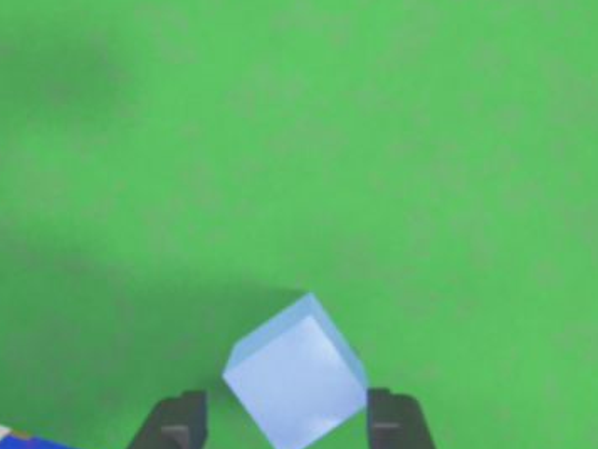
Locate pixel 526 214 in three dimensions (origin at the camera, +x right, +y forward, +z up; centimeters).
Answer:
(7.2, 20.1, 0.3)

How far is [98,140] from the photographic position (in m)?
0.20

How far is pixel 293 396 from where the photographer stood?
0.18 m

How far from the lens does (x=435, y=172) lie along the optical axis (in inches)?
7.88

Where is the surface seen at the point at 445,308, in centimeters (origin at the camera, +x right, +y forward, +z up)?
(4.7, 20.5, -2.7)

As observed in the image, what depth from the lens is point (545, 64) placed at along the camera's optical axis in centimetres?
19.6

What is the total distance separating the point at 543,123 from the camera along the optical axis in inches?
7.79

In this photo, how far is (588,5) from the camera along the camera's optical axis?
194 mm

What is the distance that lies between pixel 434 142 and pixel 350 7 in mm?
49

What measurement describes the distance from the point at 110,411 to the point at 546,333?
5.62 inches

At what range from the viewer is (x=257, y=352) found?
0.581 feet

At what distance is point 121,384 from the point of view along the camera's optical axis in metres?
0.21

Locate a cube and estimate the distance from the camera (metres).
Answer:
(296, 375), 0.178 metres
